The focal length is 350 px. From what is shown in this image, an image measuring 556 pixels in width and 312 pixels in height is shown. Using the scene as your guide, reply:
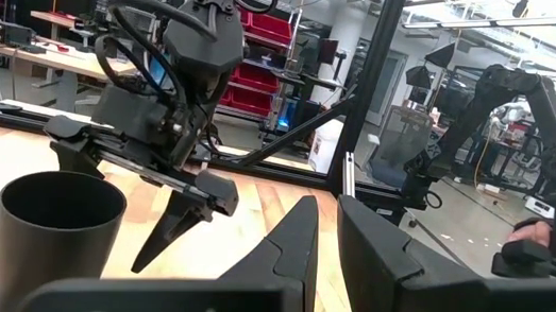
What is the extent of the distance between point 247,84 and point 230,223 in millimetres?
3550

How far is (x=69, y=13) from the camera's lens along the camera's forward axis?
3645mm

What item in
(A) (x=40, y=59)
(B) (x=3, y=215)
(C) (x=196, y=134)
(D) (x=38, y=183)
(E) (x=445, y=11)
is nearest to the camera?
(B) (x=3, y=215)

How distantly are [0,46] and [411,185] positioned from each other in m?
1.892

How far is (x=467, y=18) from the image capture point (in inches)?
180.05

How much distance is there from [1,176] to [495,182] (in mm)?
4894

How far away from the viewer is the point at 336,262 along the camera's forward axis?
533 mm

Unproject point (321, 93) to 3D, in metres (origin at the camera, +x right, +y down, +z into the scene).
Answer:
(0.486, -0.687, 3.781)

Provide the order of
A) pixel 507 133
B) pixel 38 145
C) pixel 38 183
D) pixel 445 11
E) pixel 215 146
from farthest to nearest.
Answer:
pixel 445 11
pixel 507 133
pixel 215 146
pixel 38 145
pixel 38 183

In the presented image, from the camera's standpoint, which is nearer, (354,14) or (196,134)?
(196,134)

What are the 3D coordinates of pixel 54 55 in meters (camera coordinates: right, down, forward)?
(-1.123, -0.507, 1.787)

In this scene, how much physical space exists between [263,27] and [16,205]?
158.10 inches

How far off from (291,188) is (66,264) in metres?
0.577

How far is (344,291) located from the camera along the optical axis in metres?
0.469

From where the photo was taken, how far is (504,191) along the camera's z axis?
4.192 m

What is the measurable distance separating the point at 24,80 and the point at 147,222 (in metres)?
3.843

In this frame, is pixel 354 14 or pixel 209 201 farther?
pixel 354 14

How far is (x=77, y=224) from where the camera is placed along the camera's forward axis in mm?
297

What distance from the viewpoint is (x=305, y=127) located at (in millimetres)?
786

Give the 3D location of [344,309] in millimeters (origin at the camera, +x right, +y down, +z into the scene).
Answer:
(85, 195, 431)

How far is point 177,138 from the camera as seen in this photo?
0.310 meters

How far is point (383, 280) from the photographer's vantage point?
0.215 feet

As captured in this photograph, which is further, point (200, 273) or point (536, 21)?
point (536, 21)
